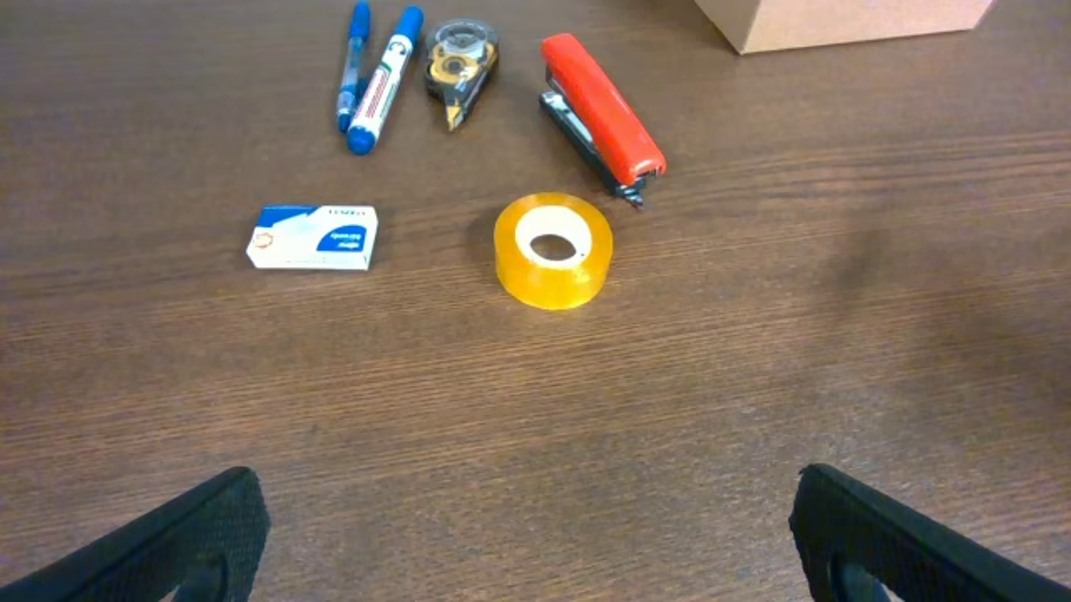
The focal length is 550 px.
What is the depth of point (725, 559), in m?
0.188
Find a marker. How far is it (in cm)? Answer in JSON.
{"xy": [365, 126], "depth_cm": 28.9}
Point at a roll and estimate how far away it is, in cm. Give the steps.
Pixel: (548, 283)
Edge pixels: (496, 250), (611, 250)
Apparent span = 611 - 496 = 115 px
True span ~ 5.1 cm
Depth = focal length * true span / apparent span = 550 * 5.1 / 115 = 24.4 cm
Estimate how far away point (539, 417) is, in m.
0.216
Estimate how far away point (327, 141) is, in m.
0.304
